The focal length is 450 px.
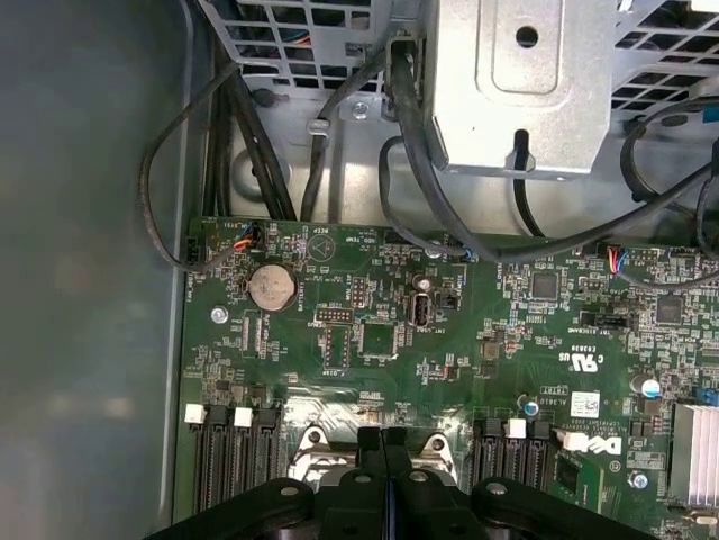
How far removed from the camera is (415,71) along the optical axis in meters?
0.139

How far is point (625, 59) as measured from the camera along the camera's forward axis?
6.33 inches

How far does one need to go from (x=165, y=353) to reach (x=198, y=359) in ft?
0.048

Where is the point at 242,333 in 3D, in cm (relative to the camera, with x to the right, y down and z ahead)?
(-5.2, 2.6, 20.1)

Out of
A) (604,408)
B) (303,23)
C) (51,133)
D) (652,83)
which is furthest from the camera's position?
(604,408)

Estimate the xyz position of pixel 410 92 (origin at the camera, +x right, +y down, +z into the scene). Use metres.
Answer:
(0.016, -0.054, 0.132)

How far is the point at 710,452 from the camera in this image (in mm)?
192

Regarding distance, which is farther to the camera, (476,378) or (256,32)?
(476,378)

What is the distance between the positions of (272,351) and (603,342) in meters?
0.151

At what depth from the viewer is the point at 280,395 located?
201 mm

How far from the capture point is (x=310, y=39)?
0.536 feet

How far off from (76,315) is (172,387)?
8.0 centimetres

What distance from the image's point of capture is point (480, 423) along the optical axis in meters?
0.200

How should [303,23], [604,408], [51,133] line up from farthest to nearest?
[604,408], [303,23], [51,133]

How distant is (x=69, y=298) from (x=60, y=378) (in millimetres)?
22

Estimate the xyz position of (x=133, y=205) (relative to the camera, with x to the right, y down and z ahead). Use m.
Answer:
(-0.078, -0.024, 0.155)

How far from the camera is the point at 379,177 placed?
8.36 inches

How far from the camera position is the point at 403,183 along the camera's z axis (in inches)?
8.48

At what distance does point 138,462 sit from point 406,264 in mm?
136

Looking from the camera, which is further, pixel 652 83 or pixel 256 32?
pixel 652 83

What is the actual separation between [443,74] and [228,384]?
0.506ft

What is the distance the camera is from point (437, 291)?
20.1 cm
